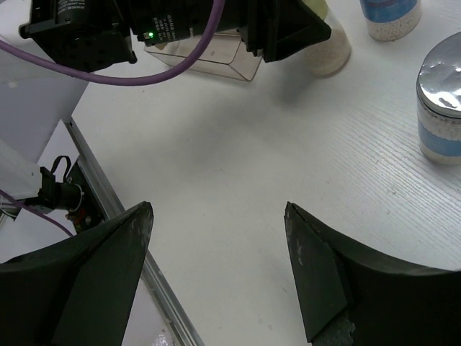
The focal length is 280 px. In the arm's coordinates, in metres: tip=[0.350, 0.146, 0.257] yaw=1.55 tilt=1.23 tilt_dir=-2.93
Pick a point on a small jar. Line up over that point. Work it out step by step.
Small jar: at (391, 18)
Going straight down, the gripper lands at: (334, 235)
Gap right in the picture ~ 0.097 m
Gap up in the picture ~ 0.232 m
Picture right, in the arm's axes = (cos(yaw), sin(yaw)) = (cos(1.55), sin(1.55)) = (0.021, 1.000)
Picture up, in the arm's axes = (-sin(yaw), cos(yaw)) = (-1.000, 0.021)
Move = gap right * picture right + gap up * picture up = 0.097 * (0.021, 1.000) + 0.232 * (-1.000, 0.021) = (-0.230, 0.102) m
New position = tip + move = (0.350, 0.146) + (-0.230, 0.102) = (0.120, 0.248) m
Distance to move = sqrt((-0.230)**2 + 0.102**2) = 0.252 m
Already lined up (within 0.02 m)? 0.252 >= 0.02, so no
